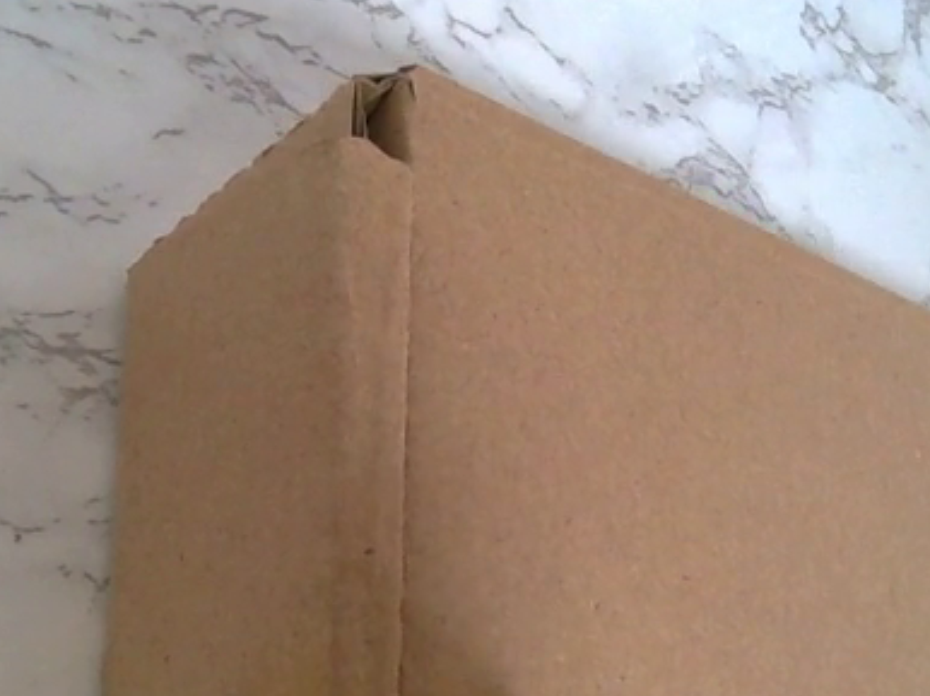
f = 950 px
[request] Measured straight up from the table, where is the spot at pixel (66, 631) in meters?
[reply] ~0.000 metres
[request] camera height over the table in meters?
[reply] ~0.116 metres
